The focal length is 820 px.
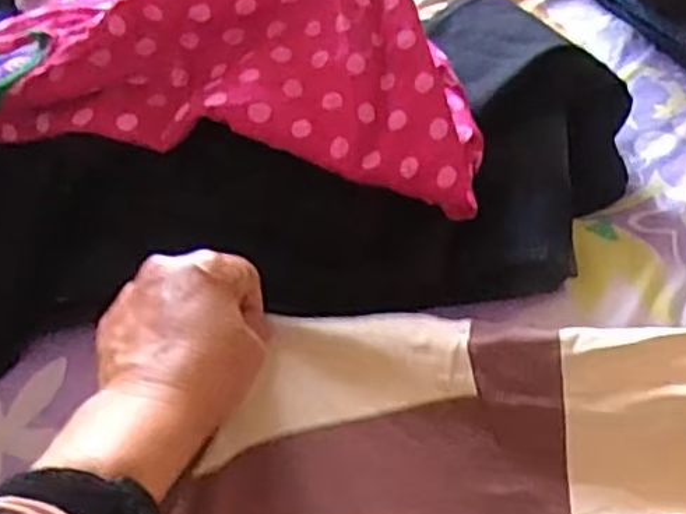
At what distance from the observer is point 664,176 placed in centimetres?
59.9

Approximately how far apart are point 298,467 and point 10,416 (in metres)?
0.225

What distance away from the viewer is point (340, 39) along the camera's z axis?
517mm

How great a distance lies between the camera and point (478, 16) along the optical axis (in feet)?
2.221

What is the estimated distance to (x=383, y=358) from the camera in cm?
45.4

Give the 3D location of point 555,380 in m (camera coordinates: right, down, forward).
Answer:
(0.113, 0.066, 0.430)

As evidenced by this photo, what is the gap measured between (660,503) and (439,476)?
111 millimetres

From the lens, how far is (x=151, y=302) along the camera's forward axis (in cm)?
40.7

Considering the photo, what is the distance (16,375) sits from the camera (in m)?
0.564

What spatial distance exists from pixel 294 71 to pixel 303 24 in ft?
0.144

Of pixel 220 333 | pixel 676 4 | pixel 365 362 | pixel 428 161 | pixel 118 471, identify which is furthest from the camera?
pixel 676 4

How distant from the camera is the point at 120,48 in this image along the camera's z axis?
0.541 metres

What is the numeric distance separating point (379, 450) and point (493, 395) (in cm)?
6.7

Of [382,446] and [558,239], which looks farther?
[558,239]

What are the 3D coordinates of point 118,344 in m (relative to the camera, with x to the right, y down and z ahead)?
(-0.106, 0.041, 0.404)

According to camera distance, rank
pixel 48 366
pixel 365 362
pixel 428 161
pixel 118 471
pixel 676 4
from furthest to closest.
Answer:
1. pixel 676 4
2. pixel 48 366
3. pixel 428 161
4. pixel 365 362
5. pixel 118 471

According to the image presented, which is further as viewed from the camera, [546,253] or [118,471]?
[546,253]

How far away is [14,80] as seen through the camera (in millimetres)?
525

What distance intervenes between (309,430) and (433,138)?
19.3 centimetres

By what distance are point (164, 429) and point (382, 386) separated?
132 millimetres

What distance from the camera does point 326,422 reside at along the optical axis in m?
0.444

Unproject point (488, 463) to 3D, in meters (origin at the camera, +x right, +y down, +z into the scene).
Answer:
(0.076, 0.106, 0.424)
